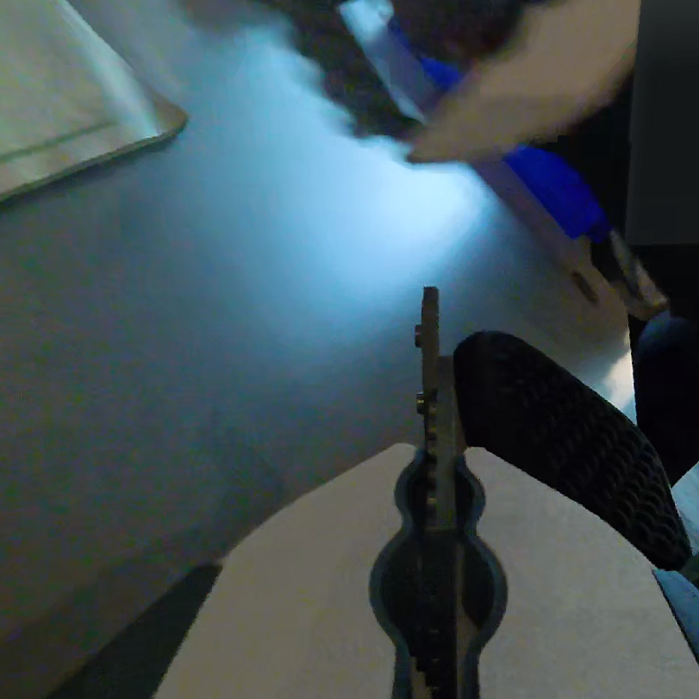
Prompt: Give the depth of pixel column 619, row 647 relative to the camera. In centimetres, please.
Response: approx. 7 cm

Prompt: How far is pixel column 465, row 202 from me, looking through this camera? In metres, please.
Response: approx. 0.51 m

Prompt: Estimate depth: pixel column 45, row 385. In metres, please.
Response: approx. 0.19 m

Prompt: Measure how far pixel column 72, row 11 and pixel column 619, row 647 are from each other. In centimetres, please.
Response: approx. 32 cm

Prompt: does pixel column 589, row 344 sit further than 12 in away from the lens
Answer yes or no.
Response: yes

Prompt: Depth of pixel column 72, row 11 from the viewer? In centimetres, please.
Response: approx. 31 cm

